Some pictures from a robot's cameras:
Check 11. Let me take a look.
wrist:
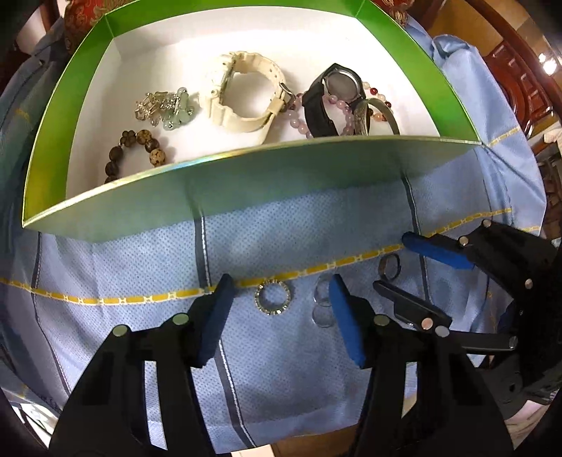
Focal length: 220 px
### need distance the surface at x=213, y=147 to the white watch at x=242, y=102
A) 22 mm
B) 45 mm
B

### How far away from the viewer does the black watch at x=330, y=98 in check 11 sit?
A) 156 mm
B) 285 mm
A

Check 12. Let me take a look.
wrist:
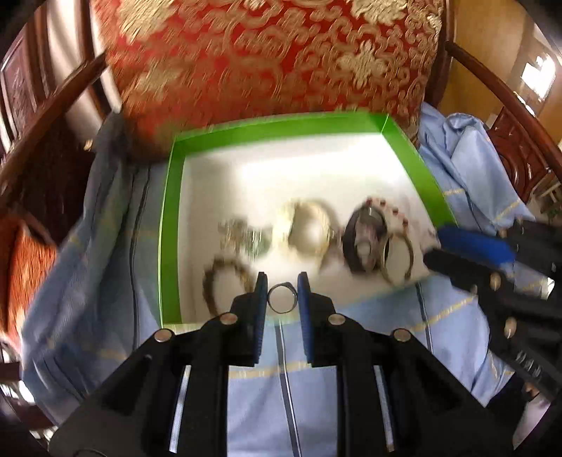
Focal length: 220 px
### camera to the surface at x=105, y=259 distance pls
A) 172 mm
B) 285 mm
A

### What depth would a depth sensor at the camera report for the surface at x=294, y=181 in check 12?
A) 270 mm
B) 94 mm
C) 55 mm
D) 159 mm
A

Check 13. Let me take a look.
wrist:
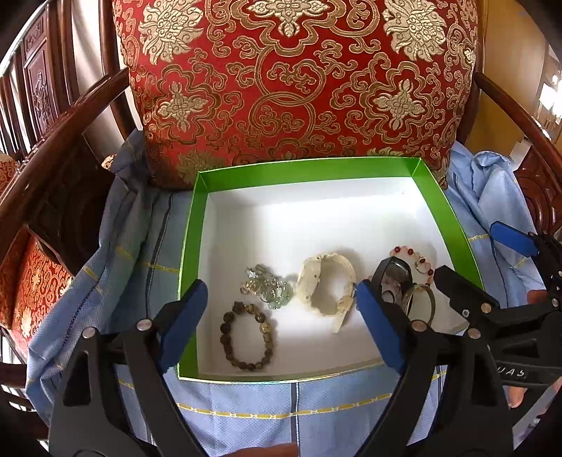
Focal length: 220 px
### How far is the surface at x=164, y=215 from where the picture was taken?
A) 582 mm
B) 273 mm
B

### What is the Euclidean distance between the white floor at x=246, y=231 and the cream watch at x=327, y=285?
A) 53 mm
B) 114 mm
B

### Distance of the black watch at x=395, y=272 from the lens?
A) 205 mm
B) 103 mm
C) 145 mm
A

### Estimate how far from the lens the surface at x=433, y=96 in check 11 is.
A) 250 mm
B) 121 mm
B

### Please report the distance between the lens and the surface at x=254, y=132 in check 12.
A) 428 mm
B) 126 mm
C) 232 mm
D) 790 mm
C

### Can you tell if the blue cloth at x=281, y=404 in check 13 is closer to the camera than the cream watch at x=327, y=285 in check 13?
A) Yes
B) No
A

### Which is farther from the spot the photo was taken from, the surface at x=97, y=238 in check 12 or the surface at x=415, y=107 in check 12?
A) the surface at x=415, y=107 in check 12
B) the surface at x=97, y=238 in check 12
A

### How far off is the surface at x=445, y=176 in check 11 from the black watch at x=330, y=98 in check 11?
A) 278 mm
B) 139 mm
B

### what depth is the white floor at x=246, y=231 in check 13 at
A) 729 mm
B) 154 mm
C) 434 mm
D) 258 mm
D

